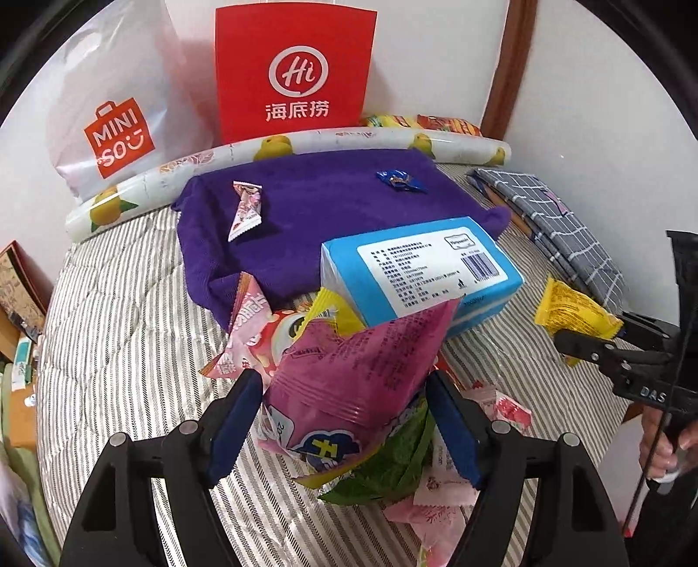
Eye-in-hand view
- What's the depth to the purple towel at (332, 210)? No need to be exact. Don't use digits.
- Three hundred six millimetres
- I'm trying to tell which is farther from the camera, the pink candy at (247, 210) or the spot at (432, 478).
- The pink candy at (247, 210)
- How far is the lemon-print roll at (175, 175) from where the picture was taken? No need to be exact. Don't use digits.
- Two hundred sixty-three millimetres
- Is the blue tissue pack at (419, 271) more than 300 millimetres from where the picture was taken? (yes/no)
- No
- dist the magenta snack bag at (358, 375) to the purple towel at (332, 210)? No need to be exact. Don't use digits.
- Two hundred fifty-three millimetres
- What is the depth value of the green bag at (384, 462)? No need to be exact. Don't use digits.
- One hundred fourteen millimetres
